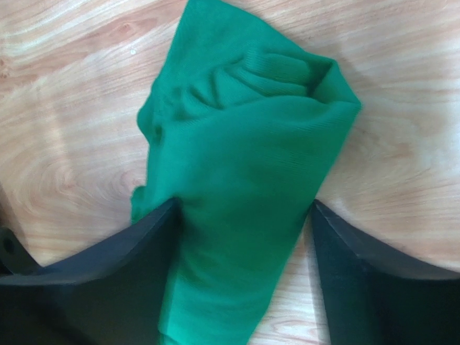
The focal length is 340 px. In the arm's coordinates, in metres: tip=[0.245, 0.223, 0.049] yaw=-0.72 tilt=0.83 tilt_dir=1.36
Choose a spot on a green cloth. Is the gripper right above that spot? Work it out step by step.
Green cloth: at (250, 109)
Where the gripper would land: (241, 208)
Error right in the image ≈ 0.003 m
Error up in the image ≈ 0.042 m
Image right, in the arm's axes = (cos(yaw), sin(yaw)) = (cos(-0.72), sin(-0.72)) = (0.752, -0.659)
Image up, in the arm's axes = (-sin(yaw), cos(yaw)) = (0.659, 0.752)
Move = error right * image right + error up * image up = 0.003 * (0.752, -0.659) + 0.042 * (0.659, 0.752) = (0.030, 0.030) m
Goal = tip + move = (0.245, 0.223) + (0.030, 0.030) = (0.275, 0.253) m
Distance to move = sqrt(0.030^2 + 0.030^2) = 0.042 m
Lined up (within 0.02 m)? 0.042 >= 0.02, so no
